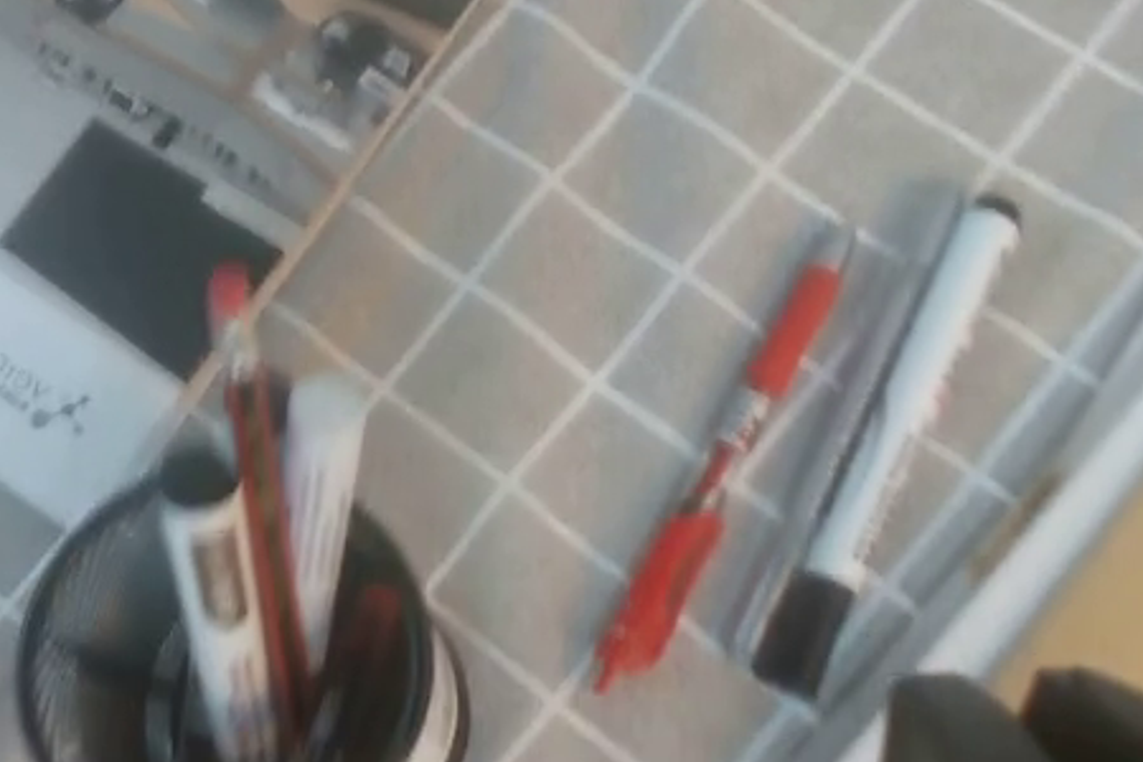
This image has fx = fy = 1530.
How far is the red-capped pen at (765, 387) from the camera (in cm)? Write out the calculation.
True size: about 13.8 cm
Edge pixels: (616, 676), (847, 232)
Size in the image = sqrt((847 - 616)^2 + (676 - 232)^2) = 500 px
Depth = focal length * true size / size in the image = 1530 * 13.8 / 500 = 42.2 cm
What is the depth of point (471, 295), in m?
0.433
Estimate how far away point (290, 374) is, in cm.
43.6
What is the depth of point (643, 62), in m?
0.442
